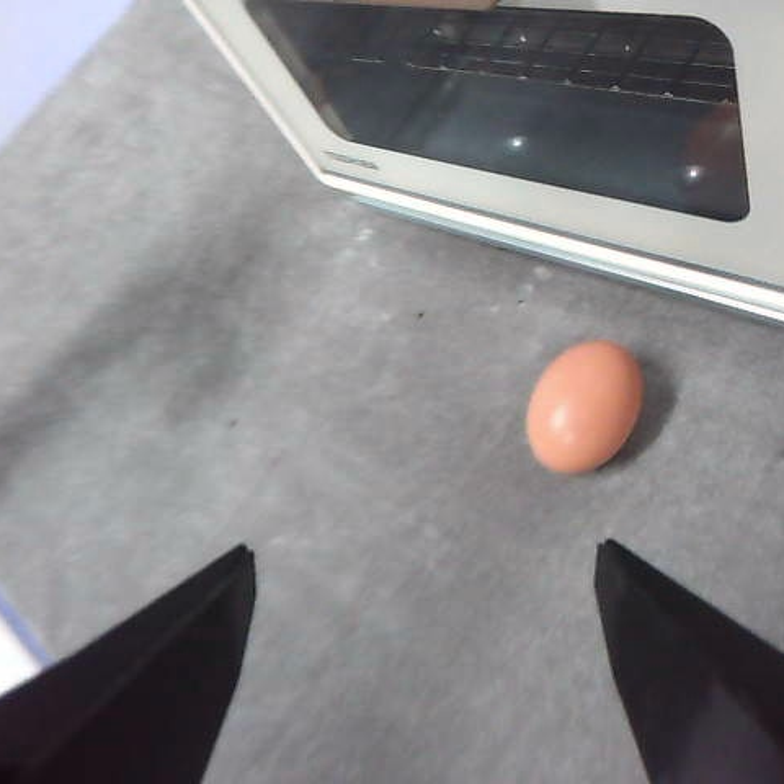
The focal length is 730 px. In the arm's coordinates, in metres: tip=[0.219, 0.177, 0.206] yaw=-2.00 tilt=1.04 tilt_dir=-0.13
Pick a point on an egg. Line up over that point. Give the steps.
Egg: pixel (583, 407)
Going straight down, the gripper lands at: (651, 743)
Offset right in the image: about 0.000 m
Offset up in the image: about 0.115 m
Image right, in the arm's axes = (cos(yaw), sin(yaw)) = (cos(-2.00), sin(-2.00)) = (-0.416, -0.909)
Image up, in the arm's axes = (-sin(yaw), cos(yaw)) = (0.909, -0.416)
Move = offset right * image right + offset up * image up = 0.000 * (-0.416, -0.909) + 0.115 * (0.909, -0.416) = (0.105, -0.048) m
Target = tip + move = (0.219, 0.177) + (0.105, -0.048) = (0.324, 0.129) m
Distance to move = sqrt(0.105^2 + (-0.048)^2) = 0.115 m
Already lined up (within 0.02 m)? 0.115 >= 0.02, so no
